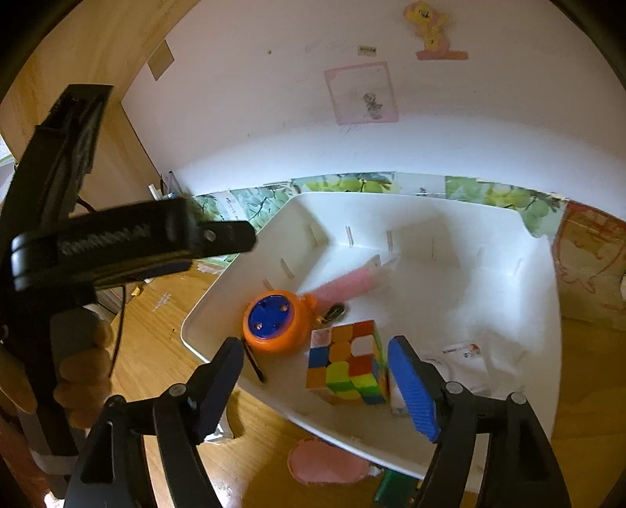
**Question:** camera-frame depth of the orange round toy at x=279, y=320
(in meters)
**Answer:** Estimated at 0.243 meters.

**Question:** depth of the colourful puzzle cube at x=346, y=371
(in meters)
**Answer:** Estimated at 0.164 meters.

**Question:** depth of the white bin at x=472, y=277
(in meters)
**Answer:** Estimated at 0.240 meters.

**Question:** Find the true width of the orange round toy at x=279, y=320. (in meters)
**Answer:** Close to 0.075 meters.

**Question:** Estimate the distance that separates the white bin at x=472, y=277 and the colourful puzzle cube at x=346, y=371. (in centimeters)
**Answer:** My estimate is 19.0 centimeters.

